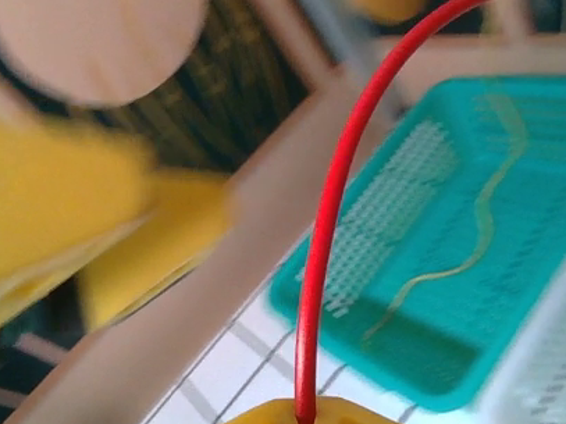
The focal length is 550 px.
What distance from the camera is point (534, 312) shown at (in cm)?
39.4

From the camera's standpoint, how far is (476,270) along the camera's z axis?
1.884 ft

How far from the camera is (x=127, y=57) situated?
67.3 centimetres

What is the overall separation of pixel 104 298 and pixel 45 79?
529 mm

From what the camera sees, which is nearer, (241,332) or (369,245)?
(369,245)

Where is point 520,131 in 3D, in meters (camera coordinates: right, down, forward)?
(0.267, -0.090, 0.612)

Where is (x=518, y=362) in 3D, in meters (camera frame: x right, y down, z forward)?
(0.166, 0.106, 0.379)

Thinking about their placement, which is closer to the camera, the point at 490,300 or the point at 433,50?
the point at 490,300

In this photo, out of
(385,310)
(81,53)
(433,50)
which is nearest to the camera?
(385,310)

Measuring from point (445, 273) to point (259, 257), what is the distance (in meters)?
0.326

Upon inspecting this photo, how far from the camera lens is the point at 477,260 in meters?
0.581

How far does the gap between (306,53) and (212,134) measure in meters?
0.187

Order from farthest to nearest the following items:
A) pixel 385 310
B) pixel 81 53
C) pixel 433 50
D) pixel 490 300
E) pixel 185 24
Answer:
1. pixel 433 50
2. pixel 185 24
3. pixel 81 53
4. pixel 385 310
5. pixel 490 300

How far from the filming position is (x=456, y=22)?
67.4 centimetres

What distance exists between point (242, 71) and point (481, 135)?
0.326 meters

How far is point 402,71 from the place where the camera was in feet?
2.735

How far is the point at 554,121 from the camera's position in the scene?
0.570 metres

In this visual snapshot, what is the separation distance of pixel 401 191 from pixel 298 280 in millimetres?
167

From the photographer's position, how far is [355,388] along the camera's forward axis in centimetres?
56.7

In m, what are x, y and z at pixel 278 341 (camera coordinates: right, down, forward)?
(-0.005, 0.160, 0.674)

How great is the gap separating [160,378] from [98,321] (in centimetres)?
64.8

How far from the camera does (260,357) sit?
26.56 inches

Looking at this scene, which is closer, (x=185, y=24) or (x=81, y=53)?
(x=81, y=53)
